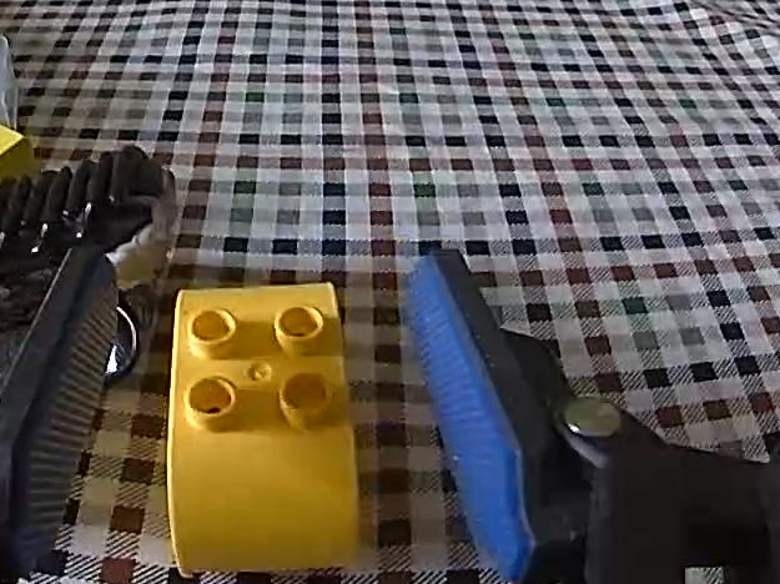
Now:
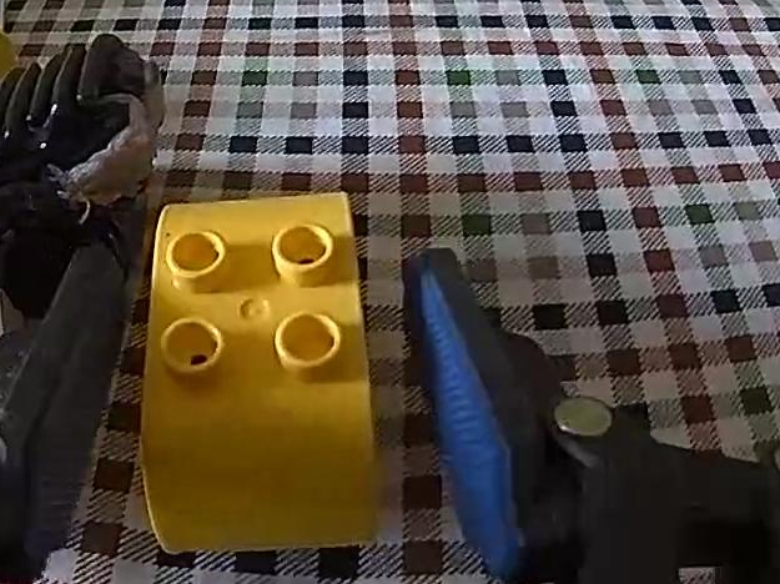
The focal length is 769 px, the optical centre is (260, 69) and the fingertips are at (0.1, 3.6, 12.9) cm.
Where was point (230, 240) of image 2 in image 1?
[239, 317]
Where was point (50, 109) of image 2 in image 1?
[84, 206]
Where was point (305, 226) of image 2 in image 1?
[300, 307]
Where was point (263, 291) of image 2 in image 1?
[266, 358]
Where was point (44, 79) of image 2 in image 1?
[77, 181]
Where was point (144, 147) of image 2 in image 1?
[161, 242]
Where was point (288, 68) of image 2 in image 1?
[275, 179]
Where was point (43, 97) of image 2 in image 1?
[77, 196]
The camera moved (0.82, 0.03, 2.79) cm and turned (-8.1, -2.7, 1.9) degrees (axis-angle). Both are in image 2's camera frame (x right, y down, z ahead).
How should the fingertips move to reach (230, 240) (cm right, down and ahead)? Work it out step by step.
Match in image 1: (239, 317)
Lens distortion: small
With the camera's turn undone = (239, 317) rotated by (8.1, 2.7, -1.9) degrees = (282, 201)
Parallax in x = 282 - 230 = 52 px
Pixels from centre = 282 - 260 = 22 px
Depth = (focal length * move right - pixels from centre * move ahead) / parallax = (769 * 0.82 - 22 * 2.79) / 52 = (630.58 - 61.38) / 52 = 569.2 / 52 = 10.9 cm
Right of the camera = (x - centre x) * depth / focal length = (230 - 260) * 10.9 / 769 = -0.4 cm
Down from the camera = (y - centre y) * depth / focal length = (240 - 69) * 10.9 / 769 = 2.4 cm
From the fingertips = (right, down, depth) - fingertips = (-0.4, 2.4, 10.9) - (0.1, 3.6, 12.9) = (-0.5, -1.2, -2.0) cm
Would the fingertips close on that exact spot? maybe
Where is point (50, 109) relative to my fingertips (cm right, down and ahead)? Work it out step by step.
Match in image 1: (84, 206)
Lens distortion: small
With the camera's turn undone = (84, 206) rotated by (8.1, 2.7, -1.9) degrees = (127, 100)
Parallax in x = 127 - 50 = 77 px
Pixels from centre = 127 - 260 = -133 px
Depth = (focal length * move right - pixels from centre * move ahead) / parallax = (769 * 0.82 - (-133) * 2.79) / 77 = (630.58 - (-371.07)) / 77 = 1001.65 / 77 = 13.0 cm
Right of the camera = (x - centre x) * depth / focal length = (50 - 260) * 13.0 / 769 = -3.6 cm
Down from the camera = (y - centre y) * depth / focal length = (109 - 69) * 13.0 / 769 = 0.7 cm
From the fingertips = (right, down, depth) - fingertips = (-3.6, 0.7, 13.0) - (0.1, 3.6, 12.9) = (-3.7, -2.9, 0.1) cm
Would the fingertips close on that exact spot? no
